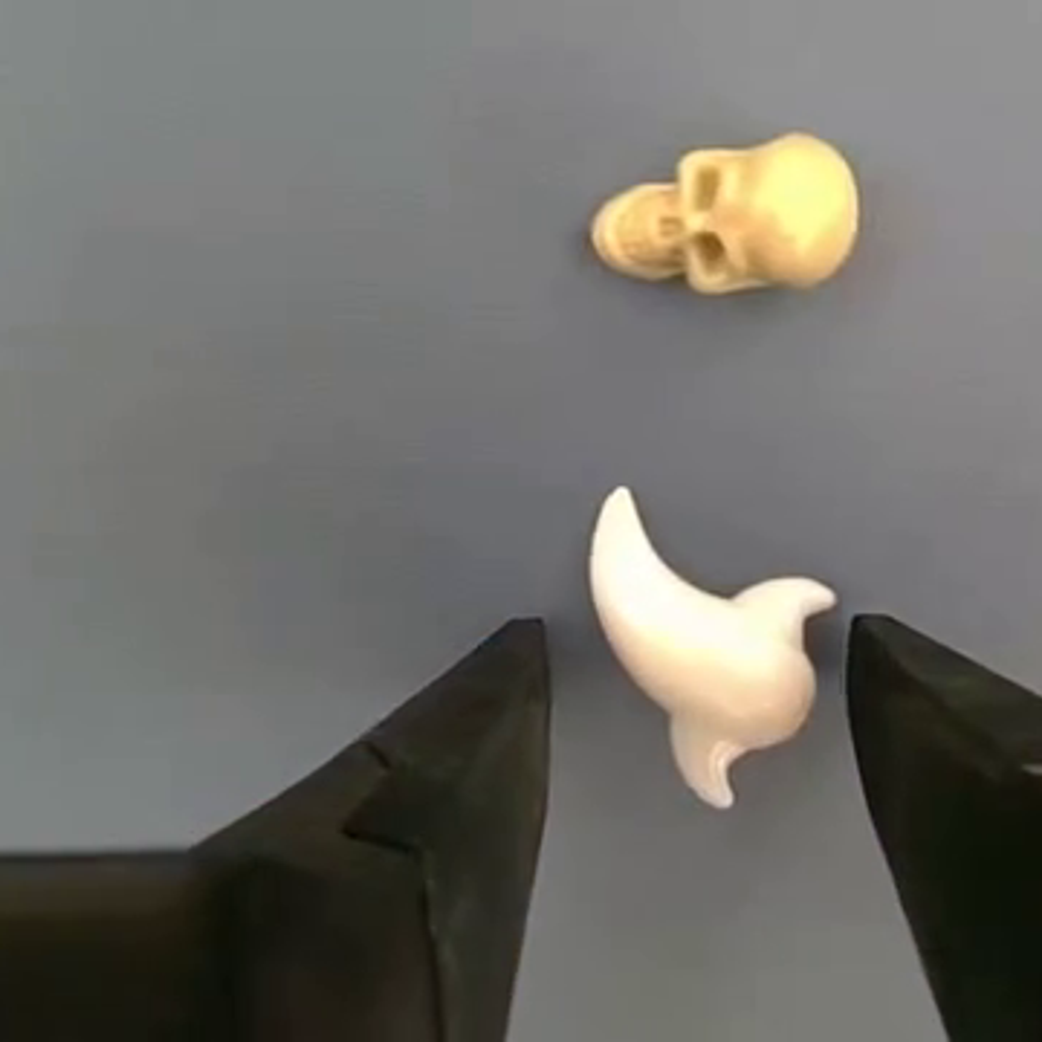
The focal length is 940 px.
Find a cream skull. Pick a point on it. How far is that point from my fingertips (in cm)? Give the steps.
Where the fingertips would meet: pixel (694, 679), depth ≈ 10.9 cm
Cream skull: pixel (748, 227), depth ≈ 8.6 cm
Ahead = object depth − fingertip depth = 8.6 − 10.9 = -2.3 cm
Right of the fingertips ≈ 0.3 cm
Down from the fingertips ≈ -4.5 cm
Distance = √(ahead² + right² + down²) = √((-2.3)² + 0.3² + (-4.5)²) = 5.1 cm
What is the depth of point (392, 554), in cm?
10.4
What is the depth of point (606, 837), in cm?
11.5
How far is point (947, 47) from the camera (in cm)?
9.4
